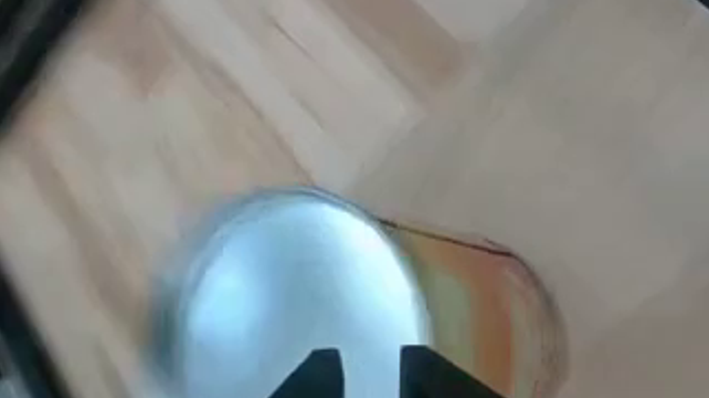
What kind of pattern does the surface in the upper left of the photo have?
Wood grain with plank-like streaks

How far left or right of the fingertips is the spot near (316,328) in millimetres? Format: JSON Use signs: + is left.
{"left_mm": 7}

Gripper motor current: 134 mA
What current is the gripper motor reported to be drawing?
The gripper motor is drawing 134 mA.

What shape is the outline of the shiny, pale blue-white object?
Its outline is rounded, like a circle or an oval.

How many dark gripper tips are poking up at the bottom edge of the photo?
There are two dark gripper tips.

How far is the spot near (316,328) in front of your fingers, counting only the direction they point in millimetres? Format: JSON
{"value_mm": 24}

